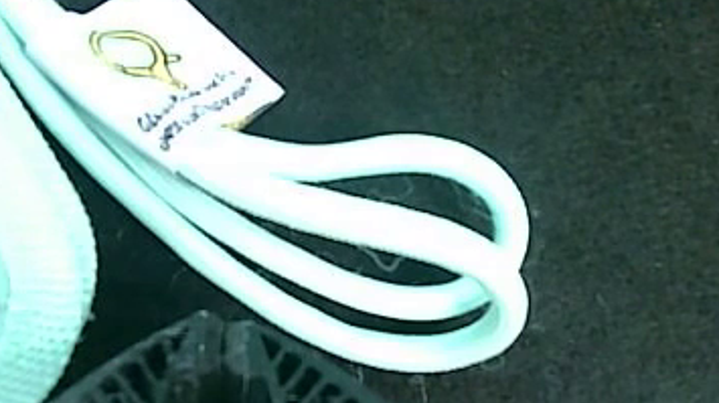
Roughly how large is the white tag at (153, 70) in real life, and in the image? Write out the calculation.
Real size ≈ 2.7 cm
Edge pixels: (92, 13), (216, 129)
Size in the image = √((216 - 92)² + (129 - 13)²) = 170 px
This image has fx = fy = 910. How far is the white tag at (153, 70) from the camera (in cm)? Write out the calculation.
Depth = focal length · real size / size in the image = 910 · 2.7 / 170 = 14.5 cm
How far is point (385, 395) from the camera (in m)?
0.146
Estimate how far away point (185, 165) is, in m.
0.131
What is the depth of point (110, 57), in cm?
13.6
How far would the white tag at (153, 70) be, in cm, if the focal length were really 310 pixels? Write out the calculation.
Depth = focal length · real size / size in the image = 310 · 2.7 / 170 = 4.9 cm
